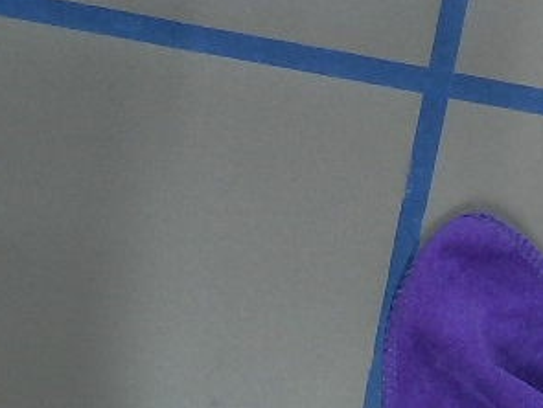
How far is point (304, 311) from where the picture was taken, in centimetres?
around 33.3 cm
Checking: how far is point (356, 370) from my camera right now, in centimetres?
around 33.5 cm
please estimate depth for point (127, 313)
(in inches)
around 12.9 in
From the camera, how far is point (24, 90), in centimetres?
around 32.3 cm
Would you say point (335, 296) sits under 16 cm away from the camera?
nope
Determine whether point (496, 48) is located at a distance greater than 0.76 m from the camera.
nope
